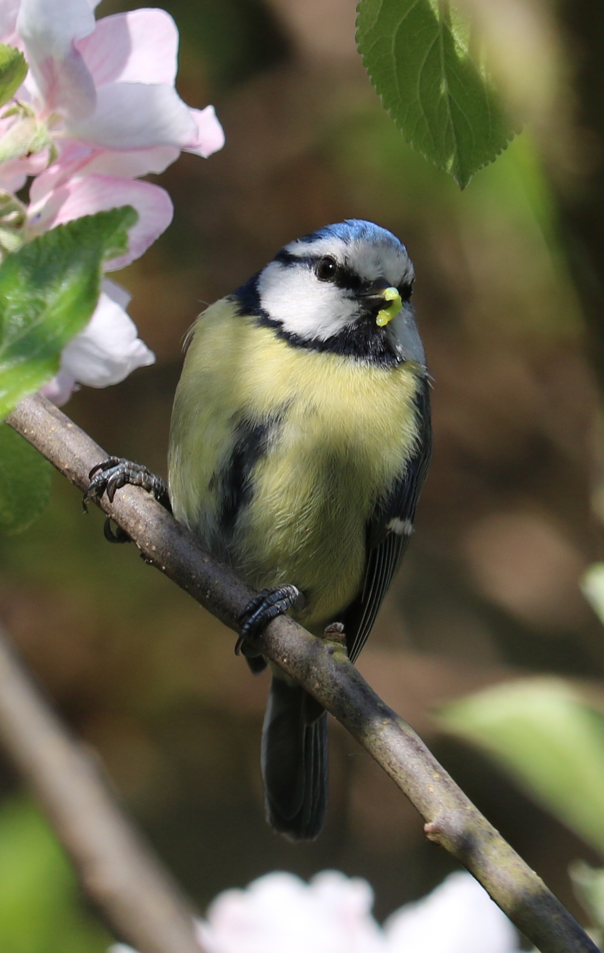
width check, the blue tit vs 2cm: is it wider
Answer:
yes
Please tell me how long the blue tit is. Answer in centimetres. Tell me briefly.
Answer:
10.8cm, roughly.
